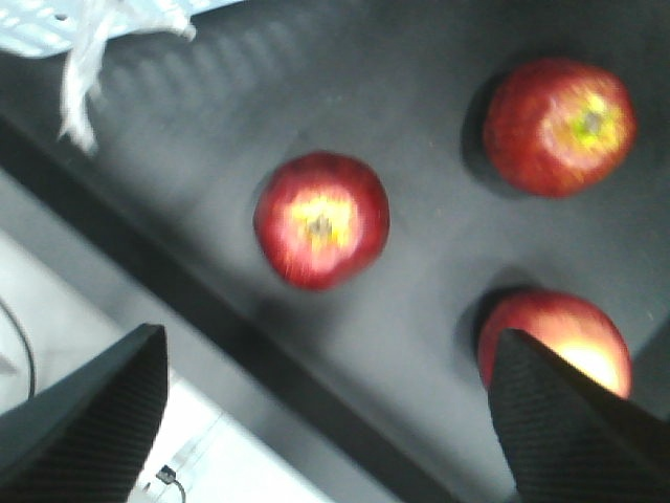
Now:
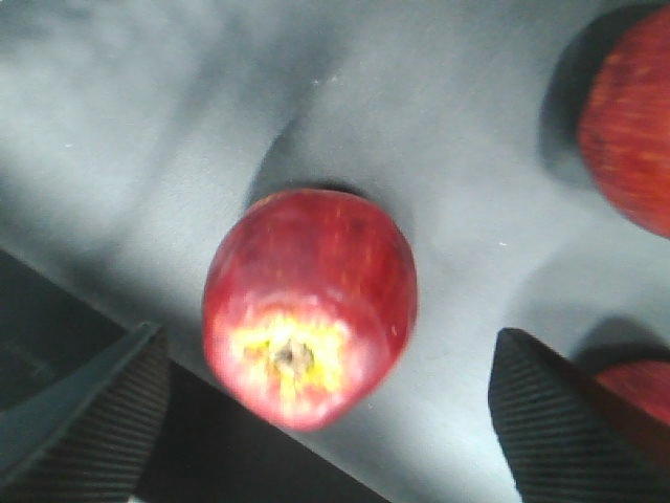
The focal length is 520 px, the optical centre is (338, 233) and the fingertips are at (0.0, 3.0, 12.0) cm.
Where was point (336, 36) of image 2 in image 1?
[342, 73]
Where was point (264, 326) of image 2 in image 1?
[307, 201]
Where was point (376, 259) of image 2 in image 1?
[369, 181]
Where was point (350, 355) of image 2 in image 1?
[354, 224]
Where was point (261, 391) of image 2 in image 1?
[301, 246]
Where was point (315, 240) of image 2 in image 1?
[335, 166]
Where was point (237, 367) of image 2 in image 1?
[288, 230]
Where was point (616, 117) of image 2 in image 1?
[498, 117]
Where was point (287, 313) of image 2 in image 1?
[321, 195]
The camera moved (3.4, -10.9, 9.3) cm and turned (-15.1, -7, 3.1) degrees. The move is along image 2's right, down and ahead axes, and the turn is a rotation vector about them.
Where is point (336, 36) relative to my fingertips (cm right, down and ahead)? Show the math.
Match in image 1: (342, 73)
Lens distortion: small
Corrected for the turn = (342, 73) rotated by (15.1, 7, -3.1) degrees = (397, -99)
Shift in y = -99 - 36 = -135 px
Pixels from centre = -99 - 233 = -332 px
Depth = (focal length * move down - pixels from centre * move ahead) / shift = (520 * (-10.9) - (-332) * 9.3) / (-135) = (-5668 - (-3087.6)) / (-135) = -2580.4 / (-135) = 19.1 cm
Right of the camera = (x - centre x) * depth / focal length = (336 - 338) * 19.1 / 520 = -0.1 cm
Down from the camera = (y - centre y) * depth / focal length = (36 - 233) * 19.1 / 520 = -7.2 cm
From the fingertips = (right, down, depth) - fingertips = (-0.1, -7.2, 19.1) - (0.0, 3.0, 12.0) = (-0.1, -10.2, 7.1) cm
Is that point where the fingertips would close? no
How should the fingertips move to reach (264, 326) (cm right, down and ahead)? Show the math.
Match in image 1: (307, 201)
Lens distortion: small
Corrected for the turn = (307, 201) rotated by (15.1, 7, -3.1) degrees = (365, 58)
Shift in y = 58 - 326 = -268 px
Pixels from centre = 58 - 233 = -175 px
Depth = (focal length * move down - pixels from centre * move ahead) / shift = (520 * (-10.9) - (-175) * 9.3) / (-268) = (-5668 - (-1627.5)) / (-268) = -4040.5 / (-268) = 15.1 cm
Right of the camera = (x - centre x) * depth / focal length = (264 - 338) * 15.1 / 520 = -2.1 cm
Down from the camera = (y - centre y) * depth / focal length = (326 - 233) * 15.1 / 520 = 2.7 cm
From the fingertips = (right, down, depth) - fingertips = (-2.1, 2.7, 15.1) - (0.0, 3.0, 12.0) = (-2.1, -0.3, 3.1) cm
Is that point where the fingertips would close? no
